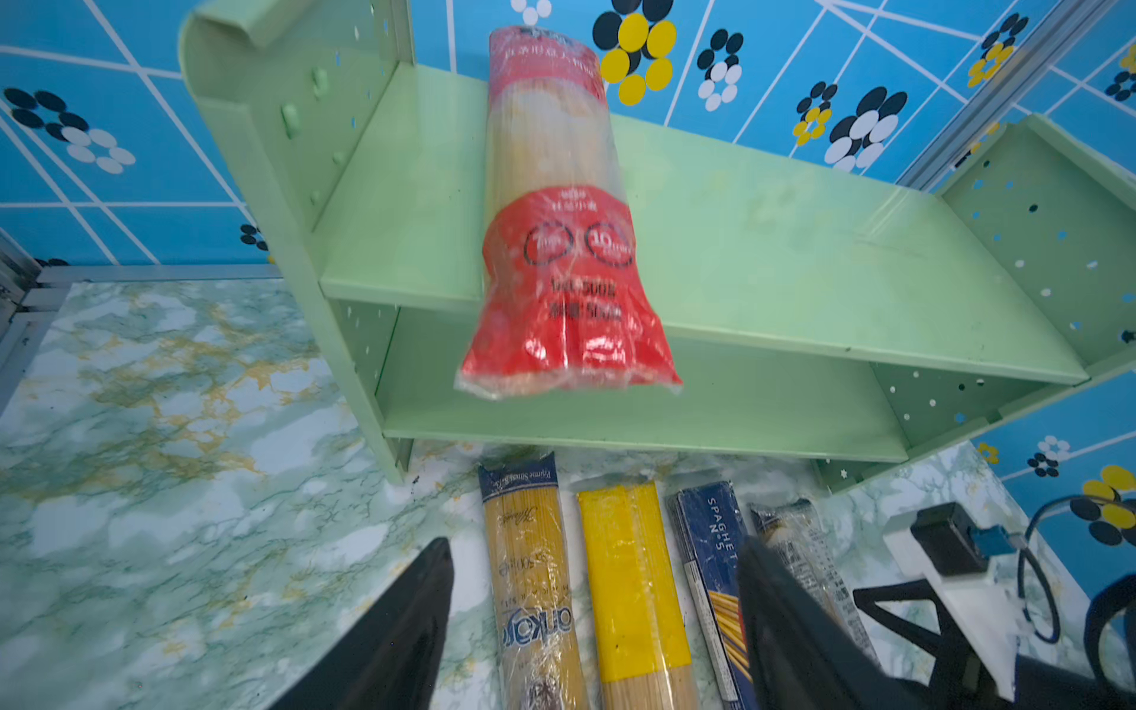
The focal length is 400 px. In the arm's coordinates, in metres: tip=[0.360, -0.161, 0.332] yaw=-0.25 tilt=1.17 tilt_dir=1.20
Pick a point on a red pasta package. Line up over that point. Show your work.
Red pasta package: at (563, 245)
Where the gripper would land: (487, 648)
Gap right in the picture ≈ -0.011 m (measured parallel to the ground, though from here the point appears right of the landing spot)
Gap up in the picture ≈ 0.098 m
Picture right, in the arm's axes = (cos(yaw), sin(yaw)) = (cos(-0.25), sin(-0.25)) = (0.969, -0.247)
Picture up, in the arm's axes = (-sin(yaw), cos(yaw)) = (0.247, 0.969)
Move = gap right · picture right + gap up · picture up = -0.011 · (0.969, -0.247) + 0.098 · (0.247, 0.969) = (0.014, 0.098) m
New position = tip + move = (0.360, -0.161) + (0.014, 0.098) = (0.374, -0.063) m
Distance to move = √(0.014² + 0.098²) = 0.099 m
Lined up already (within 0.02 m)? 0.099 ≥ 0.02, so no
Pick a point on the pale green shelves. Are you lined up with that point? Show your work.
Pale green shelves: at (798, 258)
Where the gripper would land: (487, 648)
Gap right in the picture ≈ 0.158 m
Gap up in the picture ≈ 0.186 m
Picture right, in the arm's axes = (cos(yaw), sin(yaw)) = (cos(-0.25), sin(-0.25)) = (0.969, -0.247)
Picture up, in the arm's axes = (-sin(yaw), cos(yaw)) = (0.247, 0.969)
Move = gap right · picture right + gap up · picture up = 0.158 · (0.969, -0.247) + 0.186 · (0.247, 0.969) = (0.199, 0.141) m
New position = tip + move = (0.360, -0.161) + (0.199, 0.141) = (0.559, -0.020) m
Distance to move = √(0.199² + 0.141²) = 0.244 m
Lined up (within 0.02 m)? 0.244 ≥ 0.02, so no
